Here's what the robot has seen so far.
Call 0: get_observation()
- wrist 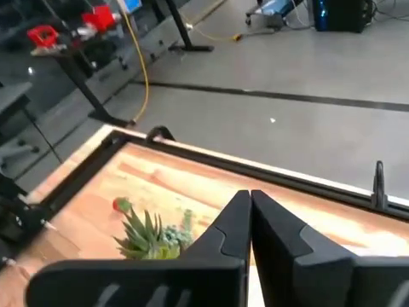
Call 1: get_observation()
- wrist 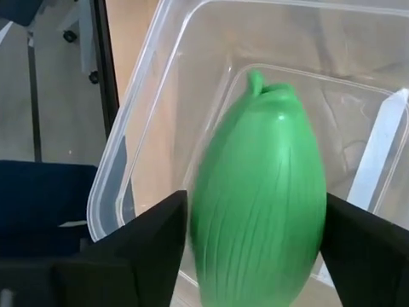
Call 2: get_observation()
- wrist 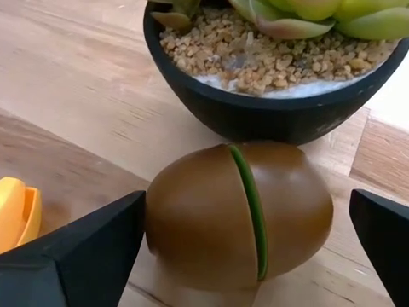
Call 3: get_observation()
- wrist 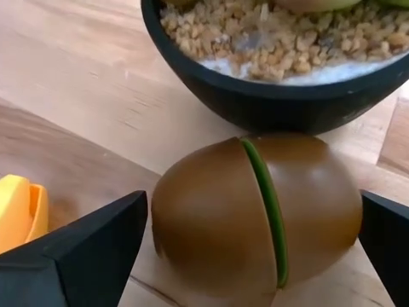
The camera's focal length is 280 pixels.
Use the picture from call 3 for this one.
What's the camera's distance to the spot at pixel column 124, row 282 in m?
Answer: 0.1 m
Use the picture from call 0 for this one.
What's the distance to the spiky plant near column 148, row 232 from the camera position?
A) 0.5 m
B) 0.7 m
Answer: A) 0.5 m
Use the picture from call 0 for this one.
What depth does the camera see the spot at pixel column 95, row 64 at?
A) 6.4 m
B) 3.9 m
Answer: B) 3.9 m
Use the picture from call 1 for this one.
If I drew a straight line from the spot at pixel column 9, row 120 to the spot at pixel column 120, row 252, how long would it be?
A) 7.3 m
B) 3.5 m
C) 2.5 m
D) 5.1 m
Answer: C) 2.5 m
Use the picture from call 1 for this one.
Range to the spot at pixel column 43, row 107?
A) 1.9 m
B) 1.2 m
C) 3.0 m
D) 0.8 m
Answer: A) 1.9 m
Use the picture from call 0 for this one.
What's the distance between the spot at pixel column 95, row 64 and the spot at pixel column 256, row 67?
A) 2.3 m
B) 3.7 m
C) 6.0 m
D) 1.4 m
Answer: A) 2.3 m
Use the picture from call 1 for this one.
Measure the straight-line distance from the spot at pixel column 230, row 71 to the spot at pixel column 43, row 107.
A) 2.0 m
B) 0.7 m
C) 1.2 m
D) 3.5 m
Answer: A) 2.0 m
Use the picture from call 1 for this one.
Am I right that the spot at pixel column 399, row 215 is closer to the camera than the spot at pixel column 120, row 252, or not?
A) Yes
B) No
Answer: B) No
